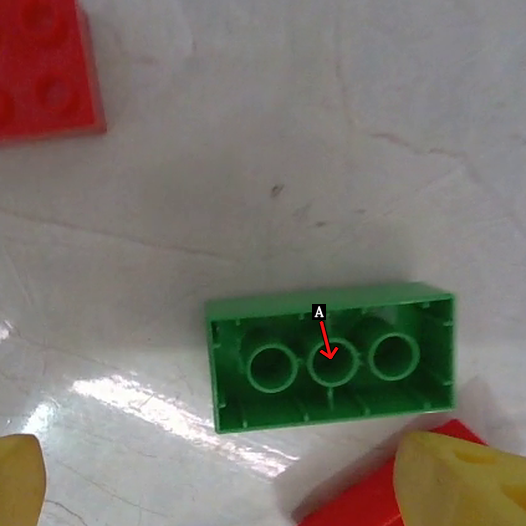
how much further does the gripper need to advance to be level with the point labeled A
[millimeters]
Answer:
41
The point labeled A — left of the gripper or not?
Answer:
No
